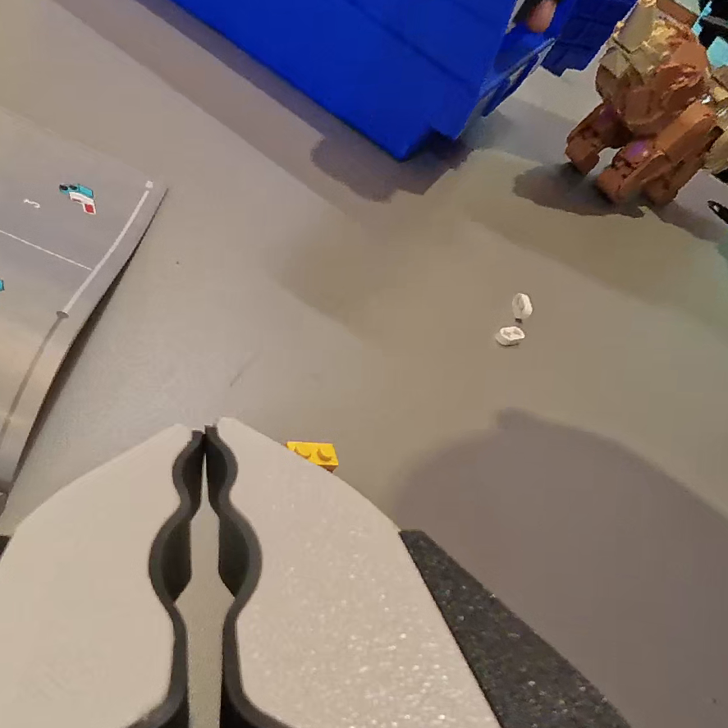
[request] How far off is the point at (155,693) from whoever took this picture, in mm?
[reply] approximately 64 millimetres
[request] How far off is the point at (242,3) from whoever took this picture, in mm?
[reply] approximately 401 millimetres
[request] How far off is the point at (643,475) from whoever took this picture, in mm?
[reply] approximately 320 millimetres
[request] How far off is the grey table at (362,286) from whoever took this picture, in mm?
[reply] approximately 313 millimetres
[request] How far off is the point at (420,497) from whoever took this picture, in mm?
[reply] approximately 240 millimetres
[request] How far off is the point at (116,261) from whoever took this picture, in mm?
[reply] approximately 222 millimetres
